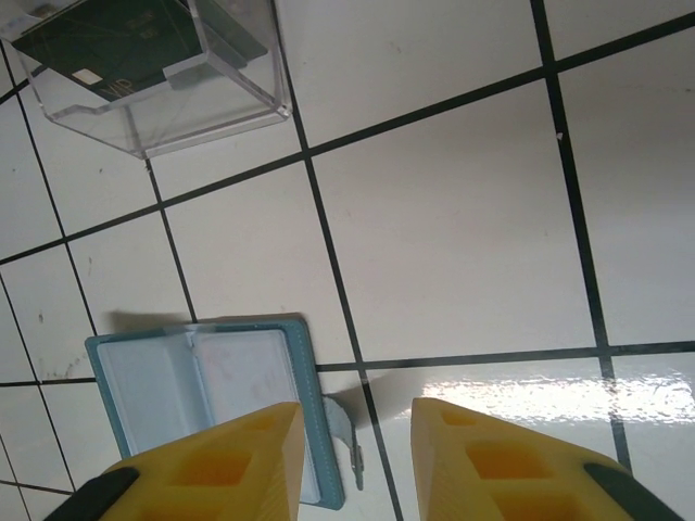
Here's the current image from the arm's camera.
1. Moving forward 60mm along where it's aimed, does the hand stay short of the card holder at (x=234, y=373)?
yes
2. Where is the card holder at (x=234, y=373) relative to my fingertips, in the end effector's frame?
2.4in to the left, 3.1in down, 4.3in forward
